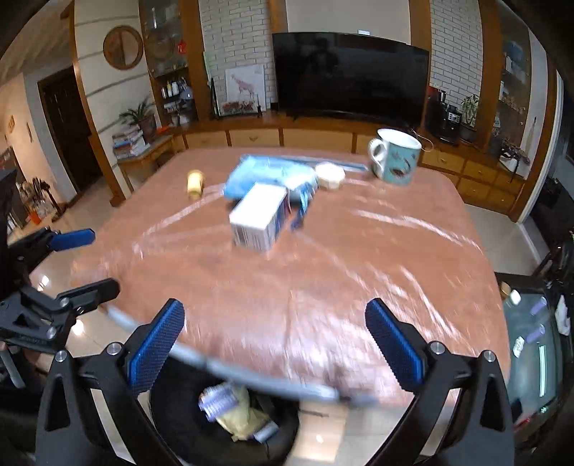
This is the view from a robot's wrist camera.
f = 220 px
Q1. If the image were mirrored left to right before planning, on which side, right or left, would the patterned mug appear?
A1. left

Q2. Suppose the image were accidentally flipped horizontally. Would the tipped yellow cup then show up to the left or right of the dark TV?
A2. right

Q3. For the slowest grab of the tipped yellow cup, should the gripper parked at the right or left edge of the picture be used?
A3. right

Q4. Which way should the black bin at pixel (172, 412) slide to get farther from the centre of the photo, right or left?
A4. left

Q5. Towing the tipped yellow cup and the long grey strip away from the lens together, is the long grey strip the trailing one?
A5. yes

Q6. Suppose someone stood far beyond both objects, looking straight back toward the camera. Which would be nearer to them, the tipped yellow cup or the long grey strip?
A6. the tipped yellow cup

